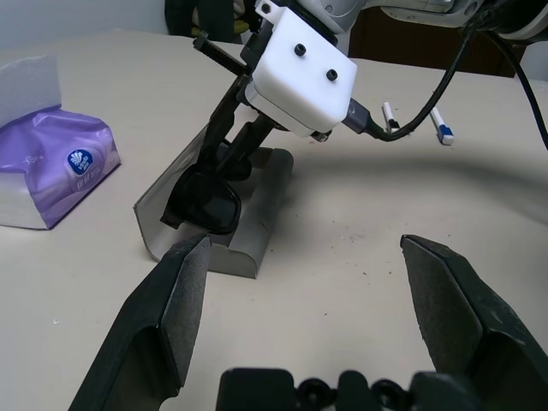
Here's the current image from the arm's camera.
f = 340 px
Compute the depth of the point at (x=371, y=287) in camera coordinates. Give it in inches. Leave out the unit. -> 9.0
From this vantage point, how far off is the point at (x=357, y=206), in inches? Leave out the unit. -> 11.9
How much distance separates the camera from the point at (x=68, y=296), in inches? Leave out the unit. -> 9.0
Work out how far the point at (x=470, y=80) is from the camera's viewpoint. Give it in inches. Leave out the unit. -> 22.9
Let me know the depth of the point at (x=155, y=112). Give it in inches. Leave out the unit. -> 19.6
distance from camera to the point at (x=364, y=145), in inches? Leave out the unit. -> 15.5
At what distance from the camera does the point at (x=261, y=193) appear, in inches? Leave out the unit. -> 10.9
